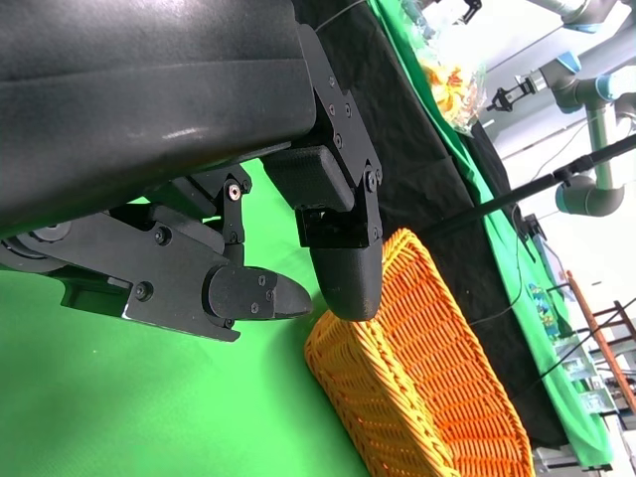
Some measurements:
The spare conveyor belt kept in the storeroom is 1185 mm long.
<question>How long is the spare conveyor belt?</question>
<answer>1185 mm</answer>
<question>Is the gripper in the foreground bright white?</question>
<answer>No, the gripper in the foreground is black.</answer>
<question>What distance separates the spot at column 55, row 410 from the spot at column 168, row 381? Use m. Format: JSON</question>
<answer>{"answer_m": 0.058}</answer>
<question>How far off is the basket at pixel column 427, row 388 from whoever took this picture? Use m. Format: JSON</question>
<answer>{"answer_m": 0.430}</answer>
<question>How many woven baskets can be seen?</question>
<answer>One</answer>
<question>Find the depth of the spot at column 168, row 381. Use m. Format: JSON</question>
<answer>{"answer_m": 0.222}</answer>
<question>Checking: how far is the spot at column 549, row 283 from the basket at pixel column 427, row 388? Use m. Format: JSON</question>
<answer>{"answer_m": 1.072}</answer>
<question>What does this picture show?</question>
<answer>A black robot gripper is held over a bright green surface beside a woven basket, with robot arms and other items in the background.</answer>
